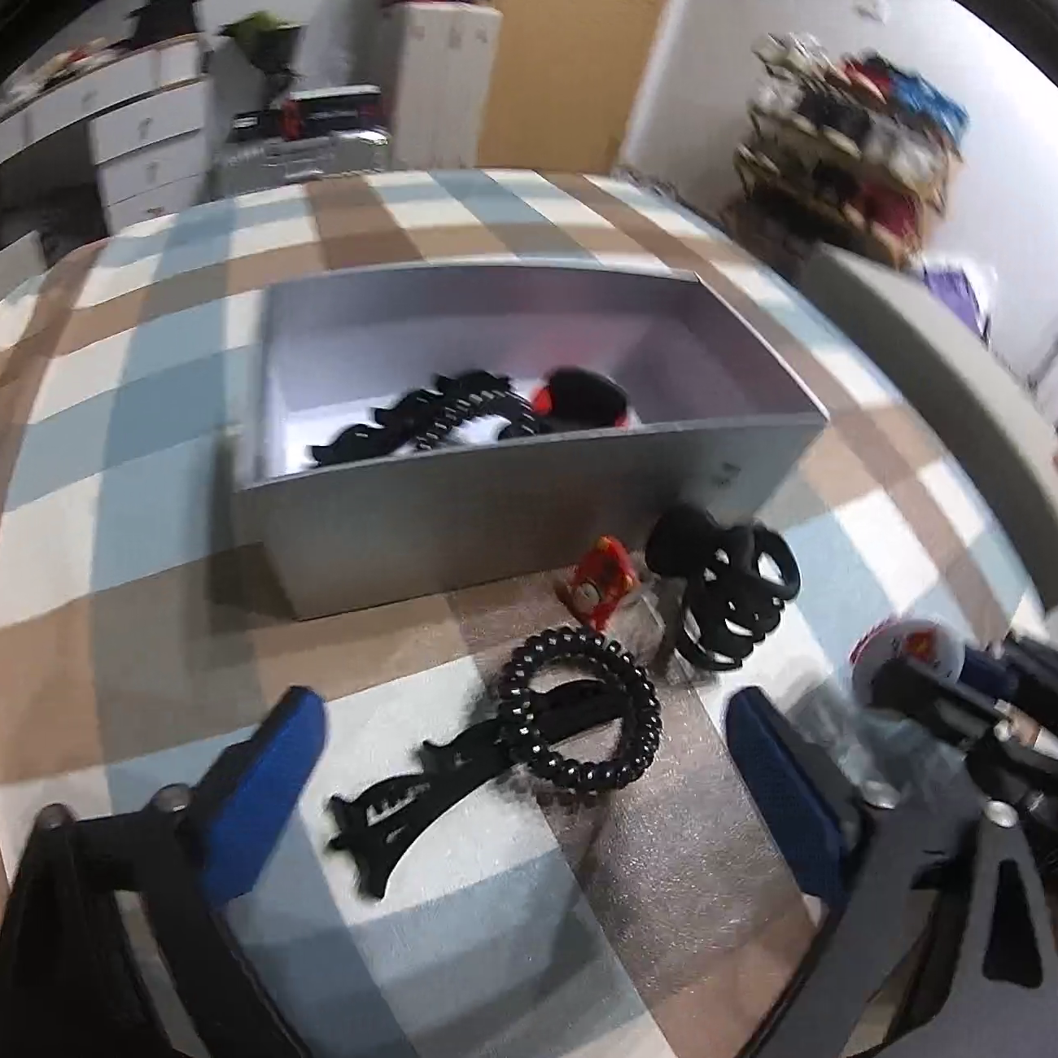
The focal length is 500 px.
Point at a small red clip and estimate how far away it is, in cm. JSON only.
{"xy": [601, 583], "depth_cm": 15.4}
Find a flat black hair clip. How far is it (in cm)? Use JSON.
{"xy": [434, 782], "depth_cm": 11.9}
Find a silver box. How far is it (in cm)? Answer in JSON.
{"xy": [525, 504], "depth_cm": 13.2}
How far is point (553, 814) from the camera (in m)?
0.128
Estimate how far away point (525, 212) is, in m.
0.356
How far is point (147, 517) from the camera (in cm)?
15.1
